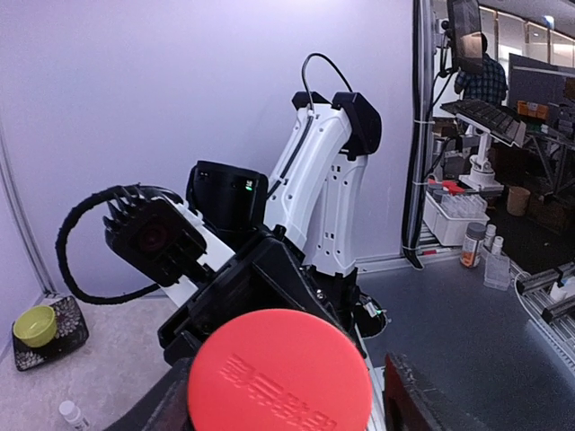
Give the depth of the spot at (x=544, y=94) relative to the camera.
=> 2624 millimetres
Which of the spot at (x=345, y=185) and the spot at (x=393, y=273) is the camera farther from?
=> the spot at (x=393, y=273)
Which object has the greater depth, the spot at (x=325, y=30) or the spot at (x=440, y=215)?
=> the spot at (x=440, y=215)
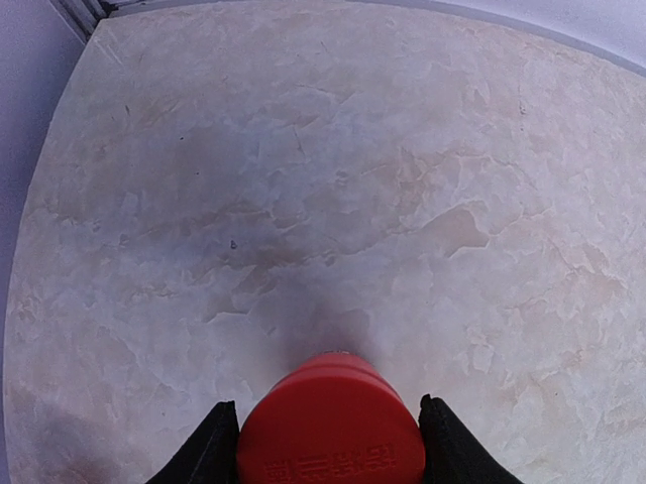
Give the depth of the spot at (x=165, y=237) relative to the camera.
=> 213 millimetres
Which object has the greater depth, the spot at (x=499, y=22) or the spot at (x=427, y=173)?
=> the spot at (x=499, y=22)
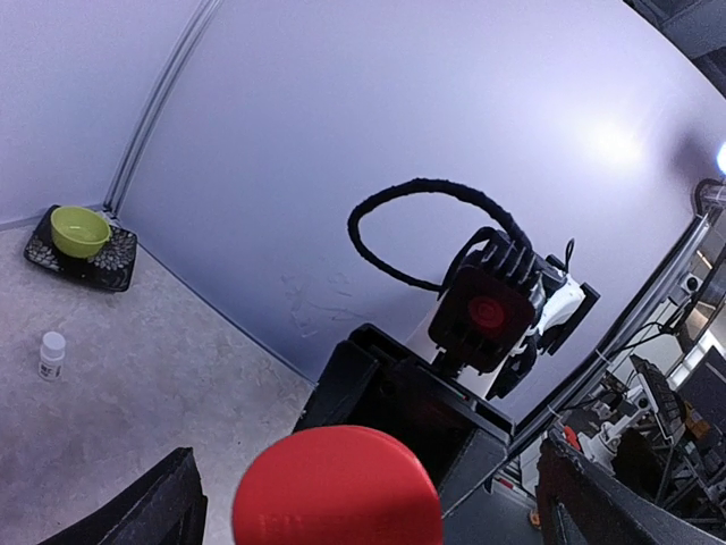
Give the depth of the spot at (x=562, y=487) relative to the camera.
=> 79 millimetres
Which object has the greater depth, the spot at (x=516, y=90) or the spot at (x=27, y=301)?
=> the spot at (x=516, y=90)
